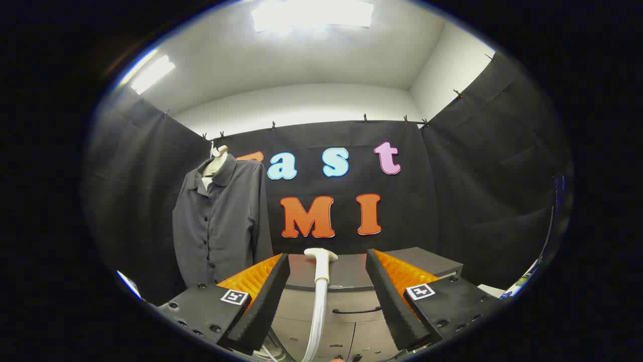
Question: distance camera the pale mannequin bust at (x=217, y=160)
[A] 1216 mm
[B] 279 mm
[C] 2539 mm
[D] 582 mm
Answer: D

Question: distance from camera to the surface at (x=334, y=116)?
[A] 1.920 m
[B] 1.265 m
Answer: A

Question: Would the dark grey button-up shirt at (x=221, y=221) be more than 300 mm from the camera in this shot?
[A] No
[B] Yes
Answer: B

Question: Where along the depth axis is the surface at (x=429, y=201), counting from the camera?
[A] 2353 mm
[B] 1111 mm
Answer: B

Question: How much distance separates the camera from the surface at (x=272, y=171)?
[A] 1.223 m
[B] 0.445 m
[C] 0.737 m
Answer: A

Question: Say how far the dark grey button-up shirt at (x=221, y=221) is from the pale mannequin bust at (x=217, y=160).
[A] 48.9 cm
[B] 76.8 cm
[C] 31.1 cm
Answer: C

